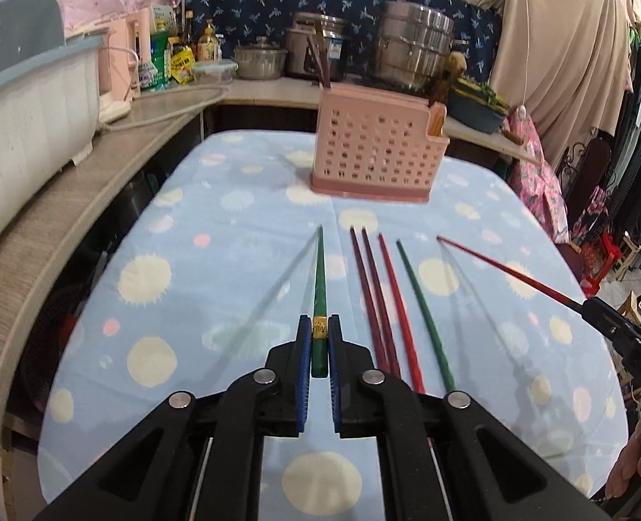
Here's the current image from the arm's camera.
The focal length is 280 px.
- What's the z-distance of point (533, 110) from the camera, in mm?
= 926
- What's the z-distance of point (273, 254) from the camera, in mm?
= 288
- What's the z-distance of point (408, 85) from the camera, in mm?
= 772
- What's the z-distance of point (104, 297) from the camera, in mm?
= 217
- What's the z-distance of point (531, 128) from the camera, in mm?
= 853
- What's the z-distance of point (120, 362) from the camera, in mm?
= 179
